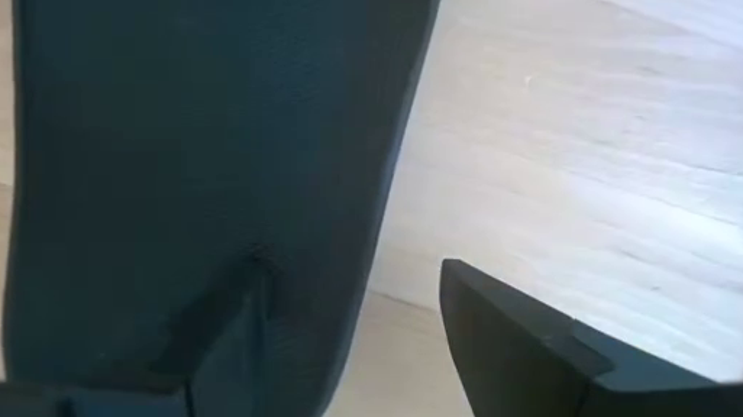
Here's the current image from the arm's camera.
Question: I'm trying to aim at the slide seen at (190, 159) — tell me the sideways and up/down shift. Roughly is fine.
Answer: Left: 4cm / up: 3cm.

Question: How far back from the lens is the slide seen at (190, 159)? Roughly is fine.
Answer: 12cm.

